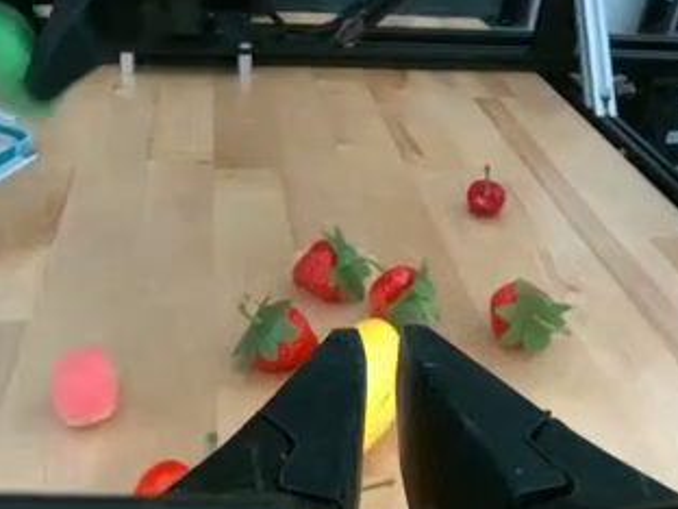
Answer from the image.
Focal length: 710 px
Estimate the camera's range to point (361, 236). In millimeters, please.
439 millimeters
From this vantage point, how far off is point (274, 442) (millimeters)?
69 millimeters
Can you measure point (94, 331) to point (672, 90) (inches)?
25.3 inches
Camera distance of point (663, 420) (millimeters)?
334 millimeters
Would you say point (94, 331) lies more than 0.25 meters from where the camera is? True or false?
true
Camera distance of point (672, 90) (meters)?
0.733 meters
